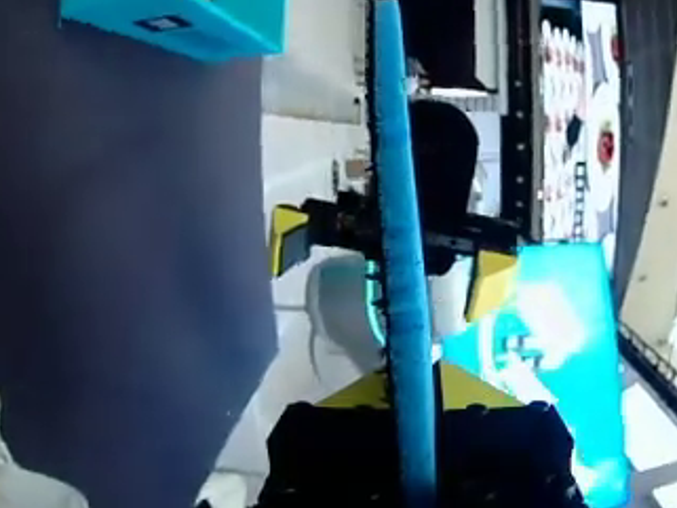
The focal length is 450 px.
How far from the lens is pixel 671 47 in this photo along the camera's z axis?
4.25 metres

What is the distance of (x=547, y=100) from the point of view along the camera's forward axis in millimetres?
6170

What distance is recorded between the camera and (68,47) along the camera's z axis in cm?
35.3

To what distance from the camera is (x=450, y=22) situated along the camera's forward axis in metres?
6.44

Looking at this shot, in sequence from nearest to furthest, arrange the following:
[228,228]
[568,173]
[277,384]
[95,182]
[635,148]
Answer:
[95,182]
[228,228]
[277,384]
[635,148]
[568,173]

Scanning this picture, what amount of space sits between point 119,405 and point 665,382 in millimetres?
5626

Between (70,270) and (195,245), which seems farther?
(195,245)

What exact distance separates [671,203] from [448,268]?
19.619 ft

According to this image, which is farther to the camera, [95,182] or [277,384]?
[277,384]

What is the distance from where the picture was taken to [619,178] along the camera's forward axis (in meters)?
6.02

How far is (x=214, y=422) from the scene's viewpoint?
708 mm

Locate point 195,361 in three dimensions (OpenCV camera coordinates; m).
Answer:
(-0.229, 0.171, 0.666)

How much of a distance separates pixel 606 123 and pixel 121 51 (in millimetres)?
7321

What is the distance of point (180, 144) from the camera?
62.2cm

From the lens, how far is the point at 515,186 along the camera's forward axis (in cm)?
687.4

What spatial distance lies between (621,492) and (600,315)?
688 mm

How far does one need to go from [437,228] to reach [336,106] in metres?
5.89

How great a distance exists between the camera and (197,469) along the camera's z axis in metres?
0.62

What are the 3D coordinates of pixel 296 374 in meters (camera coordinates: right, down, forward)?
(-0.411, 1.101, 3.999)

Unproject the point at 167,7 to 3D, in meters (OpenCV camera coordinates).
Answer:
(-0.175, -0.222, 0.357)

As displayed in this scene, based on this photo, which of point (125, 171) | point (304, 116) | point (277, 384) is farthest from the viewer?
point (304, 116)

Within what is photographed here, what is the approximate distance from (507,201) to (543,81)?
6.876 ft

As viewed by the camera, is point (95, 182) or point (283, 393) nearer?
point (95, 182)
